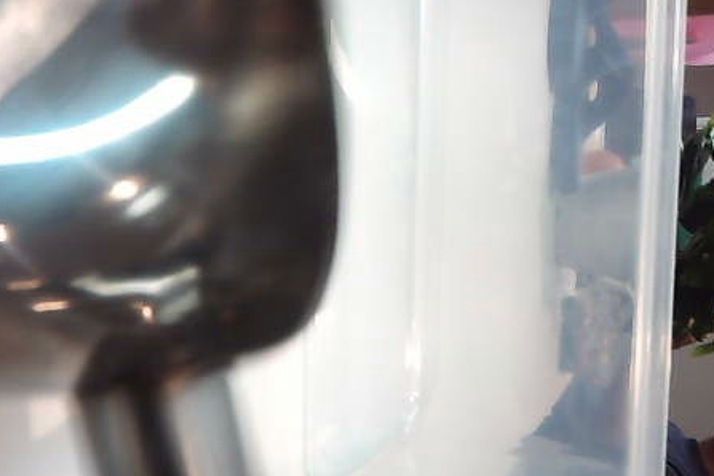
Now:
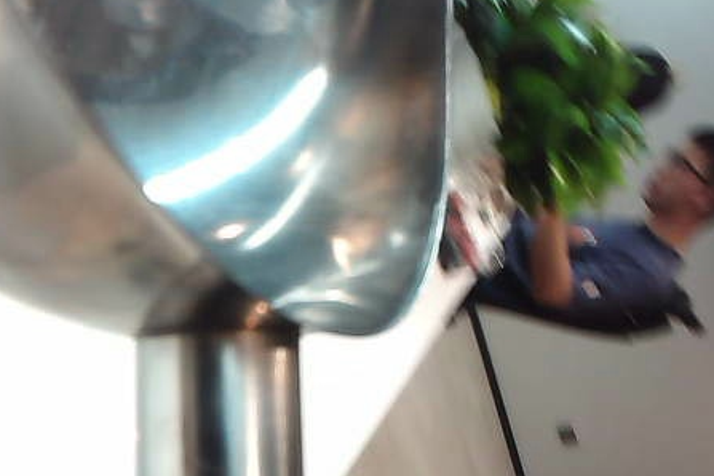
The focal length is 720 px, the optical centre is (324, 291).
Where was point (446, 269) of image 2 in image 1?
[561, 368]
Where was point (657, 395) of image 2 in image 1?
out of view
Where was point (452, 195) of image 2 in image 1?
[583, 308]
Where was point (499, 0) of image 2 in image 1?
out of view
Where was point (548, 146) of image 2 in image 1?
out of view
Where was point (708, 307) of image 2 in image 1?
out of view
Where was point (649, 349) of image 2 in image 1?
out of view
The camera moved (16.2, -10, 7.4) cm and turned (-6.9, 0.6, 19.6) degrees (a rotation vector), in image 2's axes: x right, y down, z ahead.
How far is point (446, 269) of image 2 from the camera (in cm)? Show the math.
Match in image 1: (561, 368)
Lens distortion: small
With the camera's turn undone = (561, 368) rotated by (6.9, -0.6, -19.6) degrees = (550, 200)
Parallax in x = 550 − 446 = 104 px
Pixels from centre = 550 − 324 = 226 px
Depth = (focal length × move right − pixels from centre × move ahead) ÷ parallax = (720 × 16.2 − 226 × 7.4) ÷ 104 = (11664 − 1672.4) ÷ 104 = 9991.6 ÷ 104 = 96.1 cm
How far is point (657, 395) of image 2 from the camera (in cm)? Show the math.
Match in image 1: out of view, so can't triangulate
Estimated depth ≈ 365.0 cm
